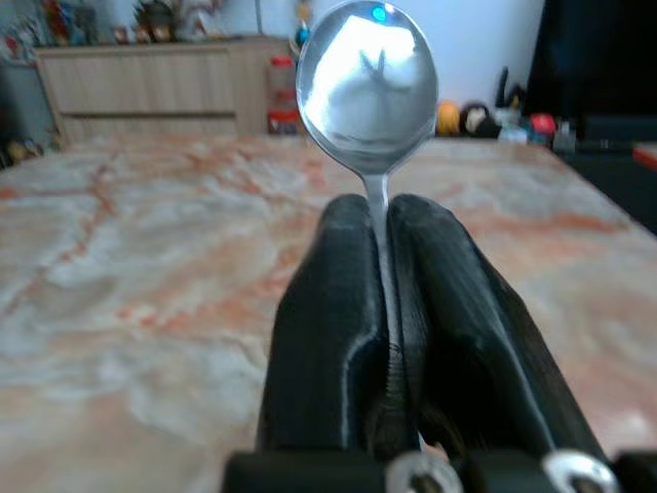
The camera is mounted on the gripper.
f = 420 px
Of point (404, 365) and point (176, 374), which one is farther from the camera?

Point (176, 374)

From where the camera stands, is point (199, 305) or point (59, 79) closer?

Point (199, 305)

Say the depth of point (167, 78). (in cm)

Approx. 108.2 centimetres

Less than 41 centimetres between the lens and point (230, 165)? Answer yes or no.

No

